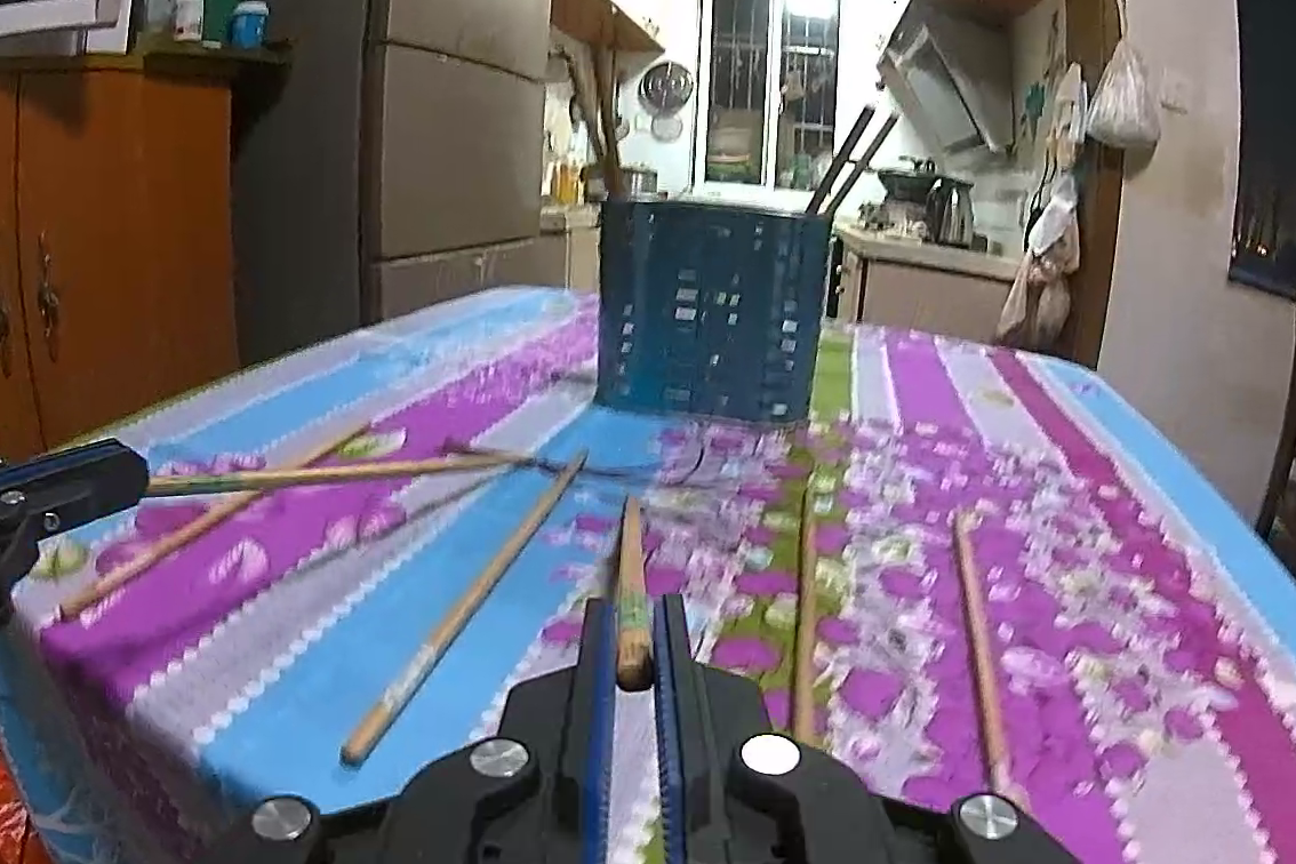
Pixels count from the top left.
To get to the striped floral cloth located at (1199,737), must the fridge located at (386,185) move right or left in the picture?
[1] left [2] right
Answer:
2
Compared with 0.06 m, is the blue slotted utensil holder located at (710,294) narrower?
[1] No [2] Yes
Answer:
1
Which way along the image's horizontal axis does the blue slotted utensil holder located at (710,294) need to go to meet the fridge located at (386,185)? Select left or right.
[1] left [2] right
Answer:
1
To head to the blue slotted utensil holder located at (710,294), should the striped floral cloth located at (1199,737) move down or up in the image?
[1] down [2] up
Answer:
2
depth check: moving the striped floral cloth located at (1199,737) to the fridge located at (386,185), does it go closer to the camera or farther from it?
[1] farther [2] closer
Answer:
1
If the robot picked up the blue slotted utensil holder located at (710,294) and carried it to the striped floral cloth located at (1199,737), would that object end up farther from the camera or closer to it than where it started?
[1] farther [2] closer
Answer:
2
